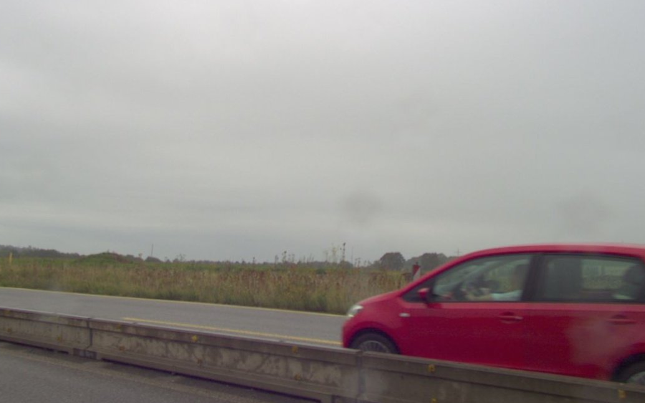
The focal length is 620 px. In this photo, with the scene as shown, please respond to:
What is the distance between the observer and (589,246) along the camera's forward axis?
5.41m

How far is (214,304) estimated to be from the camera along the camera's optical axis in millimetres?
17048

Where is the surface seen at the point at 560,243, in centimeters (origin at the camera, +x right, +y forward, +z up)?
(196, 553, -35)

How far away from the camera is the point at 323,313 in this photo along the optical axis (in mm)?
14890

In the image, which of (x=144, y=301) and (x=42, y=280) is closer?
(x=144, y=301)

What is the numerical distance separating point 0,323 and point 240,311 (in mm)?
6058

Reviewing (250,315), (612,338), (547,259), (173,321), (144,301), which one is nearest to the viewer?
(612,338)

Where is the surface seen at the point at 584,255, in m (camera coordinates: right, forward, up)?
(2.11, 5.43, -0.44)

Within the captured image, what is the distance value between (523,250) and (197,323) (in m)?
7.22

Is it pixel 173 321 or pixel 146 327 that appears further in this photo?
pixel 173 321

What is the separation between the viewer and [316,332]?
10259mm

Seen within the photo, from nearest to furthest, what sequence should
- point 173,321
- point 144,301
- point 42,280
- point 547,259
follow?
point 547,259, point 173,321, point 144,301, point 42,280

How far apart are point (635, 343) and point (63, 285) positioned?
66.8ft

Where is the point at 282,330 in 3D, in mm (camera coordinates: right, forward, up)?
(-715, 10685, -2171)

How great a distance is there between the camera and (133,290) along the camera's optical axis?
2001 centimetres

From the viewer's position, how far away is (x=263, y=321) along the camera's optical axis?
39.5ft

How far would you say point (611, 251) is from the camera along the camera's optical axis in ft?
17.5

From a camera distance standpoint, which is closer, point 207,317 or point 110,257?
point 207,317

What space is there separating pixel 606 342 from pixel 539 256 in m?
0.83

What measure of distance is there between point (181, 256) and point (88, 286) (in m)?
14.0

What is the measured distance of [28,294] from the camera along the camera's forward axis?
18572 millimetres

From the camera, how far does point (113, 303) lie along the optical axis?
52.8 feet

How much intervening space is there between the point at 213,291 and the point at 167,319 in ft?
25.4
